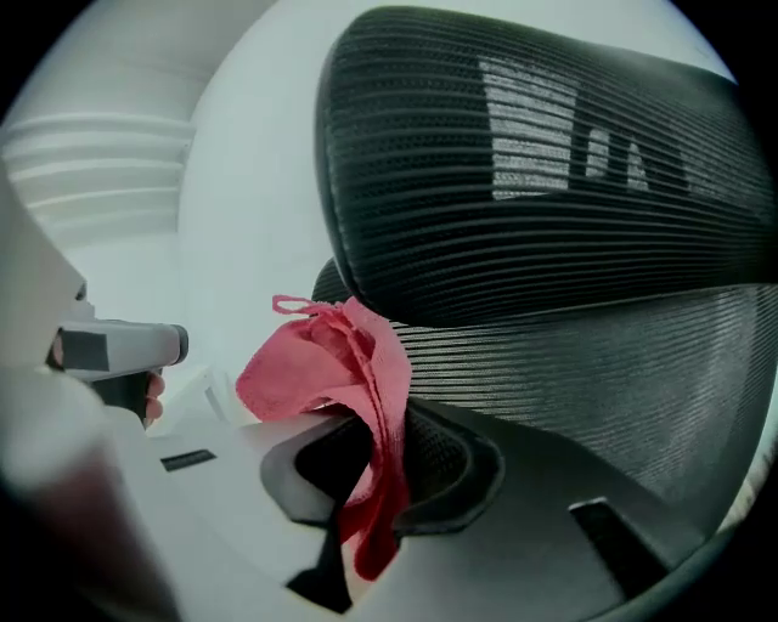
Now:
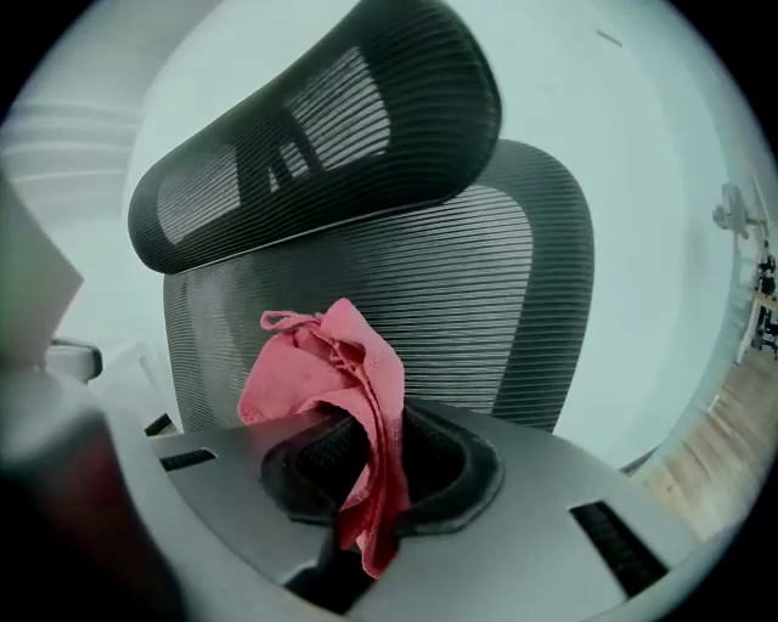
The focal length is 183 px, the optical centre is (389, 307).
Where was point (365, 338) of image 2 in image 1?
moved
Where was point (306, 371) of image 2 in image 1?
moved
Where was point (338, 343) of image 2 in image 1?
moved
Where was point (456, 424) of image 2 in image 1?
on the gripper
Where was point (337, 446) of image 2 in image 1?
on the gripper
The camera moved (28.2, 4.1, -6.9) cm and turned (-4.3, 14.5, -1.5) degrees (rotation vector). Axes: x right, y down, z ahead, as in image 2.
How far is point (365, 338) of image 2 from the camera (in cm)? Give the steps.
Match in image 1: it moved, so can't triangulate
Depth by eye ~ 9.8 cm
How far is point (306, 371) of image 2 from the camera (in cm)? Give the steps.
Match in image 1: it moved, so can't triangulate
Depth by eye ~ 10.5 cm
